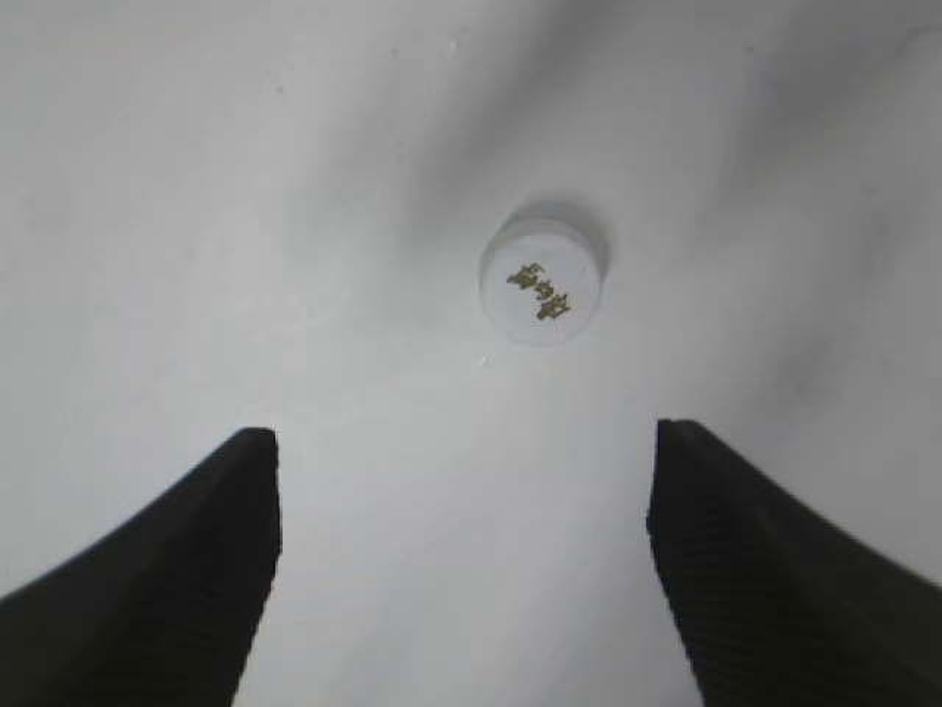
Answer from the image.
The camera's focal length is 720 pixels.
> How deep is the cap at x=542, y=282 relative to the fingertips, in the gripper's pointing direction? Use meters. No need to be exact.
0.05 m
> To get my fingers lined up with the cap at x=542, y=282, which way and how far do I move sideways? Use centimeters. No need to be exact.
2 cm right
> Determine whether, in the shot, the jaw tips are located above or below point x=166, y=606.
above
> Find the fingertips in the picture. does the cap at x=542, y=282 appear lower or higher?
higher
